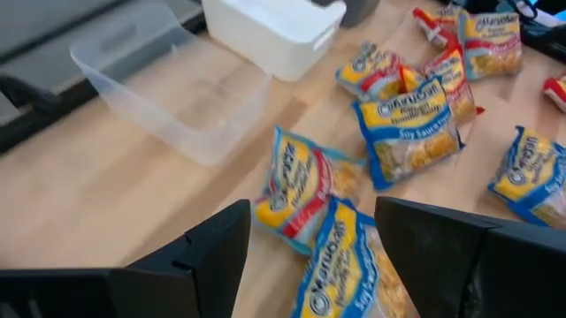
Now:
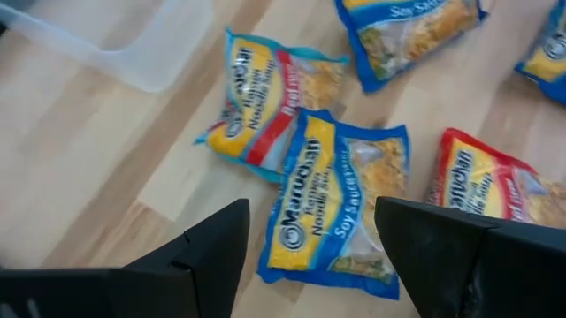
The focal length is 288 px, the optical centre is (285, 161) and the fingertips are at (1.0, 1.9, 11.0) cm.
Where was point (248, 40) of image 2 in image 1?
[291, 137]
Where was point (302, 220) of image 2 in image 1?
[328, 290]
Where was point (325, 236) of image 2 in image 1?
[346, 307]
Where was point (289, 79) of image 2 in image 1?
[323, 171]
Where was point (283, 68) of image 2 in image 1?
[318, 162]
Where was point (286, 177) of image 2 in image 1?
[317, 250]
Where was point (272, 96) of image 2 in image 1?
[310, 182]
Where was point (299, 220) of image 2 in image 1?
[325, 290]
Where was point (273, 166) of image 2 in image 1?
[305, 240]
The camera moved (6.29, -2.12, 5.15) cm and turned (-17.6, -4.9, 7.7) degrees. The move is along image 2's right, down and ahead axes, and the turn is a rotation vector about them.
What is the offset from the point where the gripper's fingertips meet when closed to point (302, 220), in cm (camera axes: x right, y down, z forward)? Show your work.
Match in image 1: (328, 290)
Lens distortion: small
Corrected for the turn = (328, 290) rotated by (17.6, 4.9, -7.7) degrees = (359, 188)
Shift in x = 359 − 302 = 57 px
Pixels from centre = 359 − 285 = 74 px
Depth = (focal length × move right − pixels from centre × move ahead) ÷ shift = (288 × 6.29 − 74 × 5.15) ÷ 57 = (1811.52 − 381.1) ÷ 57 = 1430.42 ÷ 57 = 25.1 cm
Right of the camera = (x − centre x) × depth ÷ focal length = (302 − 285) × 25.1 ÷ 288 = 1.5 cm
Down from the camera = (y − centre y) × depth ÷ focal length = (220 − 161) × 25.1 ÷ 288 = 5.1 cm
From the fingertips = (right, down, depth) − fingertips = (1.5, 5.1, 25.1) − (1.0, 1.9, 11.0) = (0.5, 3.2, 14.1) cm
Between the fingers? no
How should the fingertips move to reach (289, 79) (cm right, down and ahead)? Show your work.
Match in image 1: (323, 171)
Lens distortion: small
Corrected for the turn = (323, 171) rotated by (17.6, 4.9, -7.7) degrees = (345, 73)
Shift in x = 345 − 289 = 56 px
Pixels from centre = 345 − 285 = 60 px
Depth = (focal length × move right − pixels from centre × move ahead) ÷ shift = (288 × 6.29 − 60 × 5.15) ÷ 56 = (1811.52 − 309) ÷ 56 = 1502.52 ÷ 56 = 26.8 cm
Right of the camera = (x − centre x) × depth ÷ focal length = (289 − 285) × 26.8 ÷ 288 = 0.4 cm
Down from the camera = (y − centre y) × depth ÷ focal length = (79 − 161) × 26.8 ÷ 288 = -7.6 cm
From the fingertips = (right, down, depth) − fingertips = (0.4, -7.6, 26.8) − (1.0, 1.9, 11.0) = (-0.6, -9.5, 15.8) cm
Between the fingers? no
